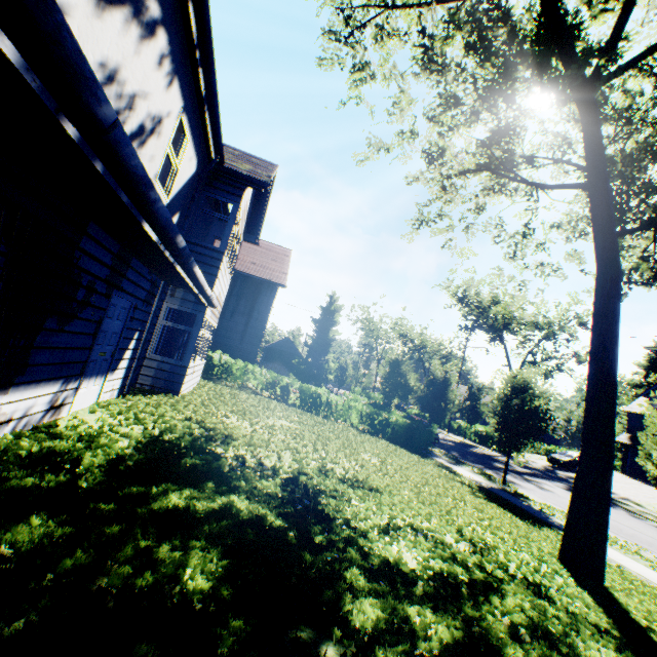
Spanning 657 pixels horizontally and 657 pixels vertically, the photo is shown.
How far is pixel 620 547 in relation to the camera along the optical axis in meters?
11.3

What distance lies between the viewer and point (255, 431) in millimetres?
8883

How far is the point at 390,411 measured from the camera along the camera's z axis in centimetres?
2473

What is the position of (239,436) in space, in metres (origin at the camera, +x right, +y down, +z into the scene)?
(-2.01, 2.46, 7.45)

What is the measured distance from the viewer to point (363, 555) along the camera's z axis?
4.00 m

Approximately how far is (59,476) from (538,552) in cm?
956

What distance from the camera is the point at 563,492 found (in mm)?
20250

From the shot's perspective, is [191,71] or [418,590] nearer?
[418,590]

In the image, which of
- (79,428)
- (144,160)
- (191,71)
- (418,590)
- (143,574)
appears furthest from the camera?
(191,71)

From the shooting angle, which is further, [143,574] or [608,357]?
[608,357]

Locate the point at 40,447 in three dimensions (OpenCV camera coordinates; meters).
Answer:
(-3.49, 1.44, 3.98)

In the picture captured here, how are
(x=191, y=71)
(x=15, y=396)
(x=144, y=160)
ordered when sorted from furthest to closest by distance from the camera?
(x=191, y=71), (x=144, y=160), (x=15, y=396)

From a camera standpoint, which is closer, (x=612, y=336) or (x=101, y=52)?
(x=101, y=52)

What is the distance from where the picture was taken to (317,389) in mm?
19344

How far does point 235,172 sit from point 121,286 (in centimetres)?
498

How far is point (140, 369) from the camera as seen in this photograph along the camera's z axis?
349 inches

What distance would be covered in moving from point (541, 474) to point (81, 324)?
102ft

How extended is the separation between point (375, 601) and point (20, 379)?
15.6 ft

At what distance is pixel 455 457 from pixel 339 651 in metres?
21.9

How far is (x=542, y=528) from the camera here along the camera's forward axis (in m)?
11.0

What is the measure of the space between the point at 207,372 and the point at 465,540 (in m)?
14.9

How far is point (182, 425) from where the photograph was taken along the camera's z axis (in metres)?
6.80

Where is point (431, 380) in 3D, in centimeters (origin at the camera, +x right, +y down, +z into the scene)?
(773, 389, 2462)
